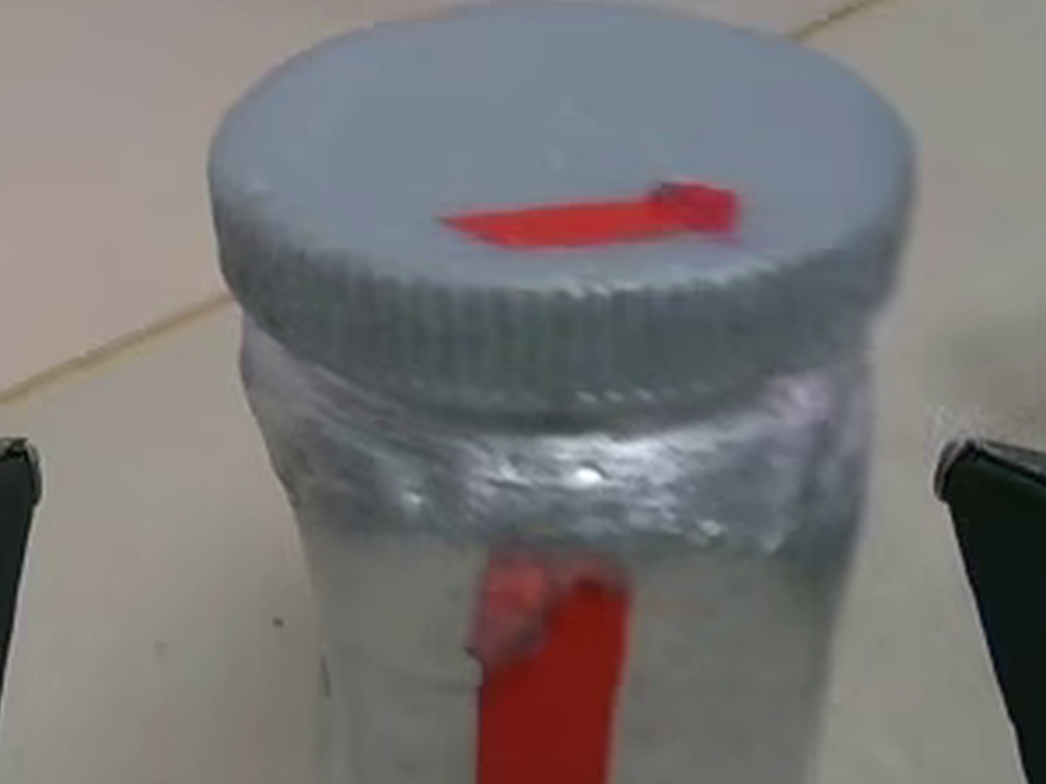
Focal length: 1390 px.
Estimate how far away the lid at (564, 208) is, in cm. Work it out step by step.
Actual size: about 4.4 cm
Edge pixels: (215, 208), (904, 208)
Size in the image = 904 - 215 = 689 px
Depth = focal length * actual size / size in the image = 1390 * 4.4 / 689 = 8.9 cm
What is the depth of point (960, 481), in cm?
9.4
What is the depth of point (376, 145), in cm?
8.9
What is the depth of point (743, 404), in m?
0.09
